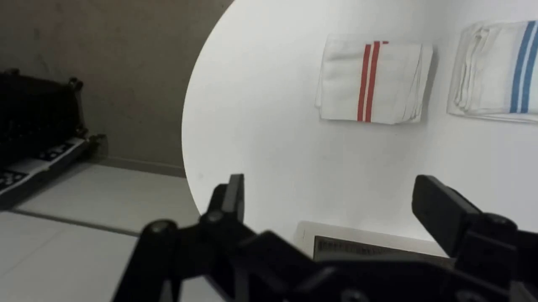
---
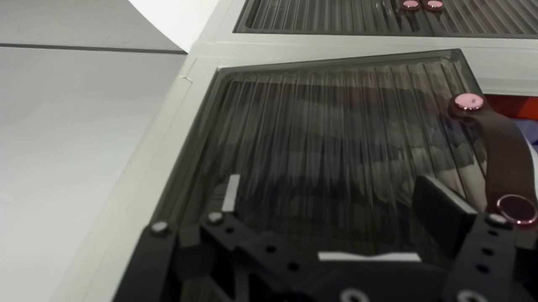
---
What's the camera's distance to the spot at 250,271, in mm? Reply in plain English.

As far as I can tell, the spot at 250,271 is 93 millimeters from the camera.

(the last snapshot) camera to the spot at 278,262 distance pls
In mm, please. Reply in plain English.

From the lens, the spot at 278,262 is about 87 millimeters away.

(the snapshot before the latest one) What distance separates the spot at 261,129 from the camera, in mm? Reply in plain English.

As far as I can tell, the spot at 261,129 is 695 millimeters from the camera.

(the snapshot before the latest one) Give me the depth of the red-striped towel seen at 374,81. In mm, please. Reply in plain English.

Seen from the camera, the red-striped towel seen at 374,81 lies at a depth of 574 millimeters.

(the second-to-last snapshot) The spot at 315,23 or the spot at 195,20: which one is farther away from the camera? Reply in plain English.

Of the spot at 315,23 and the spot at 195,20, the one farther from the camera is the spot at 195,20.

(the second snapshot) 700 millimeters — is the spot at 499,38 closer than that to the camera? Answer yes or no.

yes

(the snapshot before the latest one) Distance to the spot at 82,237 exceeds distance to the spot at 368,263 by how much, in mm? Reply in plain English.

The additional distance from the camera to the spot at 82,237, beyond the spot at 368,263, is 1072 millimeters.

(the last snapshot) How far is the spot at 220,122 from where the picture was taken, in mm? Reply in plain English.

The photo places the spot at 220,122 at a depth of 246 millimeters.

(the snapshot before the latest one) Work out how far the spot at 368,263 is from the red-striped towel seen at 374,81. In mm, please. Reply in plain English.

The vector from the spot at 368,263 to the red-striped towel seen at 374,81 has a length of 532 millimeters.

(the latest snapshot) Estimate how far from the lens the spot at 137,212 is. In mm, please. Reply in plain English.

The photo places the spot at 137,212 at a depth of 190 millimeters.

